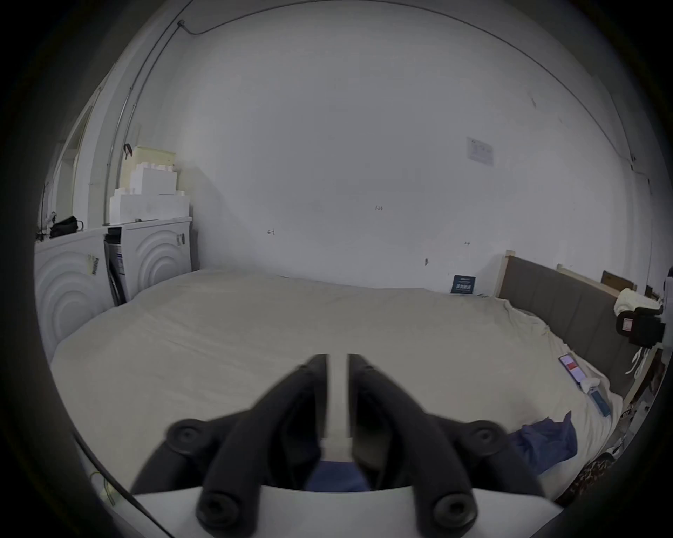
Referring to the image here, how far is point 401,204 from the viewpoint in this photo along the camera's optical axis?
3.559 ft

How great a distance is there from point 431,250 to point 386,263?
29.4cm

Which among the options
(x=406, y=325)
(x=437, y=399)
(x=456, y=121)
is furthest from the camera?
(x=456, y=121)

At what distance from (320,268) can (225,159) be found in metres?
1.01

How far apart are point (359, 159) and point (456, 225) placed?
71.9 centimetres

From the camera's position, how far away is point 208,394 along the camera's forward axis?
314 mm

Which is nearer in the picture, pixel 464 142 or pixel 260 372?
pixel 260 372

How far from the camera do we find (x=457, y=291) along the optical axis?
1.18m

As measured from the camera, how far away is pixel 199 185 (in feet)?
3.77

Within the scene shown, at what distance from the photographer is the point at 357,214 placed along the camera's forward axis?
1121 millimetres

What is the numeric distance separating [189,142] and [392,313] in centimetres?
186.5

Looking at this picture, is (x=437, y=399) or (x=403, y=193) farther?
(x=403, y=193)

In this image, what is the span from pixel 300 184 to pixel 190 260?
93.3 cm

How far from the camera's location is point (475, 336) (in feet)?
2.05

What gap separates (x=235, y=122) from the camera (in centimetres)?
102.0

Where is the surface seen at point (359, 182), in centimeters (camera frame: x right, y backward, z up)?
(12.8, -107.6, 50.7)

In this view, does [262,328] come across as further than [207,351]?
Yes

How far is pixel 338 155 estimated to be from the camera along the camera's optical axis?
1.05 m

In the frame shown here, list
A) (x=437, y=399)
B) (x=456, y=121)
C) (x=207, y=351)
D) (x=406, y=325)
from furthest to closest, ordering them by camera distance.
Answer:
(x=456, y=121) > (x=406, y=325) > (x=207, y=351) > (x=437, y=399)

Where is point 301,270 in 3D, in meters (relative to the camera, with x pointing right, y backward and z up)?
(-0.219, -1.225, -0.005)

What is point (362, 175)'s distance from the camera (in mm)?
1064

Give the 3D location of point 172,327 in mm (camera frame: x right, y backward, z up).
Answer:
(-545, -490, -191)

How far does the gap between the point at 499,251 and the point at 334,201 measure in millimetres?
1181
